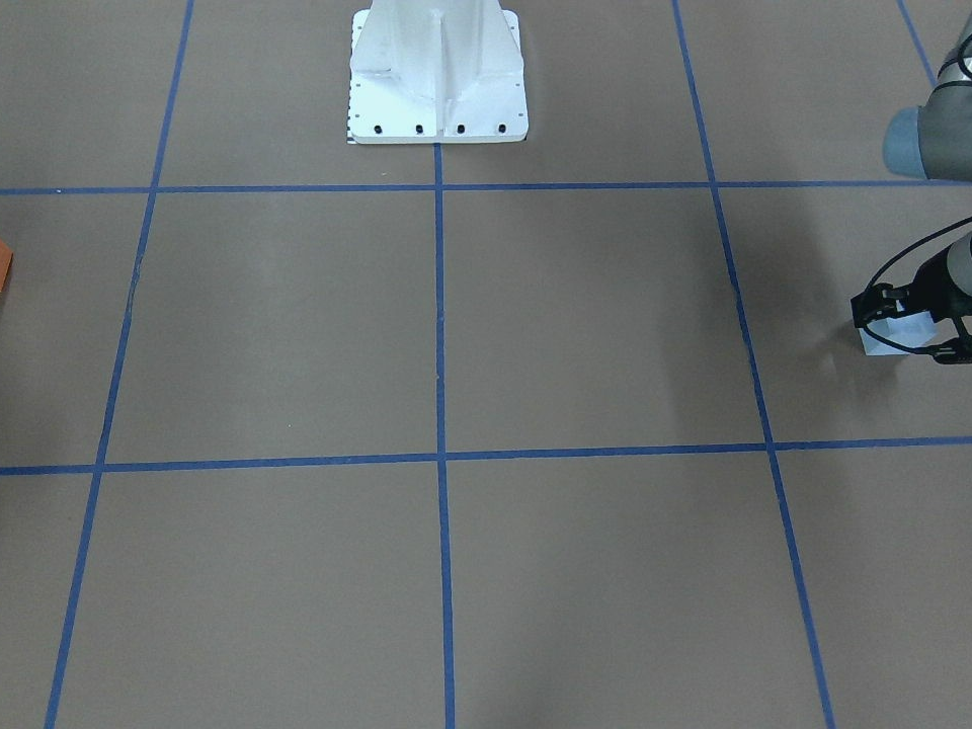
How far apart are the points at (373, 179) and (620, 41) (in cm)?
47.8
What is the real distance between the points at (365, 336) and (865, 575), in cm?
65.8
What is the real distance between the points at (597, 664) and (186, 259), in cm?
71.4
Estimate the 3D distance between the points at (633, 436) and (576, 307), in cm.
19.0
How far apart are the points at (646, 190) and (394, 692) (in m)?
0.74
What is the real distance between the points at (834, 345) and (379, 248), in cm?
62.2
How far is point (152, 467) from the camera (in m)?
0.81
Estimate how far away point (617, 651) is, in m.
0.75
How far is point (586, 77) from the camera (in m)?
1.11
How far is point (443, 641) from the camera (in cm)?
75.2
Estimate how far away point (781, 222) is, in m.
1.01
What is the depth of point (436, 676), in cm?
73.4
